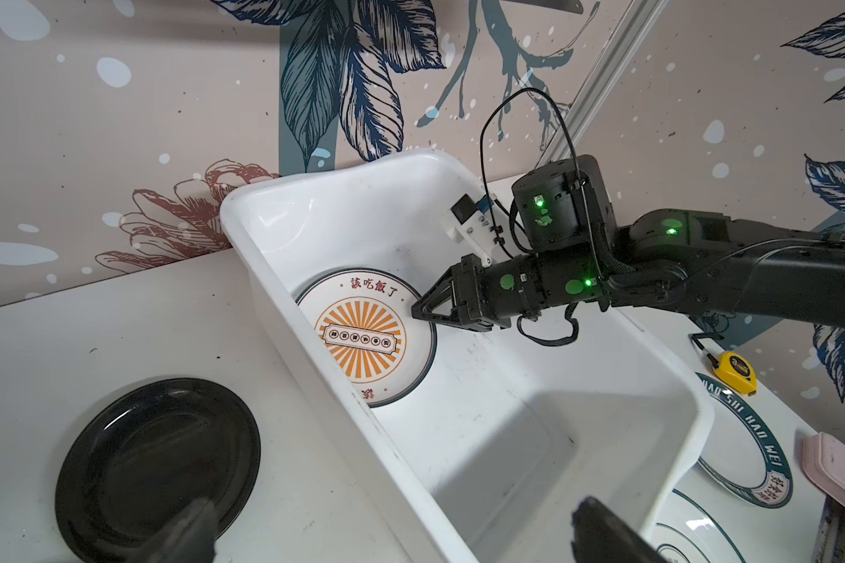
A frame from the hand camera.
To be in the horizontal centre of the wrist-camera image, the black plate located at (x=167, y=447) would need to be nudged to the right.
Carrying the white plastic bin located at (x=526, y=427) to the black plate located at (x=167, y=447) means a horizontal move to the left in the frame.
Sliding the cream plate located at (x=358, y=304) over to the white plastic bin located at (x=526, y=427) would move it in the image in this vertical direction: down.
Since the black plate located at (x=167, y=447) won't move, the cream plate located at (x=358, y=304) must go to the left in the image to meet it.
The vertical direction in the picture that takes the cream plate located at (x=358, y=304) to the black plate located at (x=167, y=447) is down.
